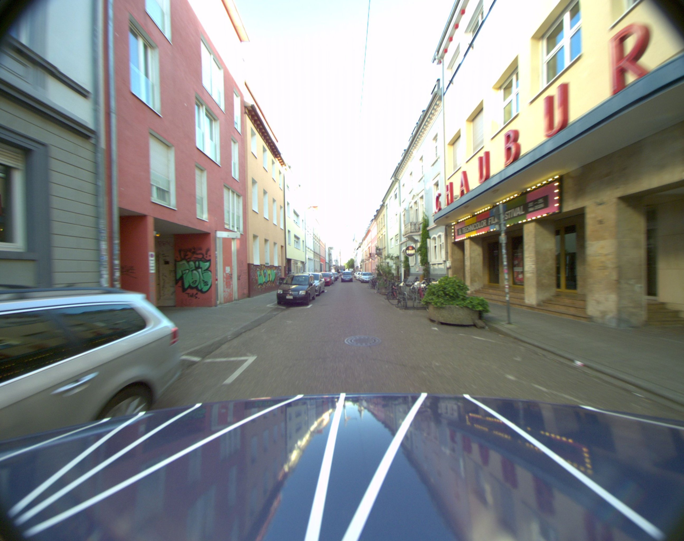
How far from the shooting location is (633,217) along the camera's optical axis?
533cm

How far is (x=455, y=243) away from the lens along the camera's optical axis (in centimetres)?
1319

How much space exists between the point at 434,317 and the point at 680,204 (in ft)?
19.7

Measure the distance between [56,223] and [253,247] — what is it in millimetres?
10188

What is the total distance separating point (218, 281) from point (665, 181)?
44.4ft

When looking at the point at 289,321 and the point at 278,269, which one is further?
the point at 278,269

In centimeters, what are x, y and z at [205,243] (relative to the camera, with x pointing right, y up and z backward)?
(-600, 127, -1045)

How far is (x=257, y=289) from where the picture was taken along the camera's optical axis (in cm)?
1475

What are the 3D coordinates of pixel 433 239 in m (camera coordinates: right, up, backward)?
(6.45, 2.38, -17.18)

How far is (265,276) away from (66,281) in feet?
37.0

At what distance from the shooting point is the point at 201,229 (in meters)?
9.45

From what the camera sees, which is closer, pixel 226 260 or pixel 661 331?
pixel 661 331

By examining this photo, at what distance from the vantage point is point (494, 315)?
8.11 metres

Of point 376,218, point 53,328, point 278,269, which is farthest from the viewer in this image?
point 376,218

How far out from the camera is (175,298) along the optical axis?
32.9 ft

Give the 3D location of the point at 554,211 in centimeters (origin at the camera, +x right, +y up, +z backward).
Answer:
(609, 176, -692)

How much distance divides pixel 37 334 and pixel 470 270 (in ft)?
43.5

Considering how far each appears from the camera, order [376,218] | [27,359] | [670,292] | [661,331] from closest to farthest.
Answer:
[27,359], [661,331], [670,292], [376,218]

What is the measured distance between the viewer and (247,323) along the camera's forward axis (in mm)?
8217

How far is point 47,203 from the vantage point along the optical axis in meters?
4.63

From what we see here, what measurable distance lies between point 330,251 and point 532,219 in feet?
235

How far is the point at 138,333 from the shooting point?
96.6 inches

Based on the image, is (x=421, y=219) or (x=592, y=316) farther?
(x=421, y=219)
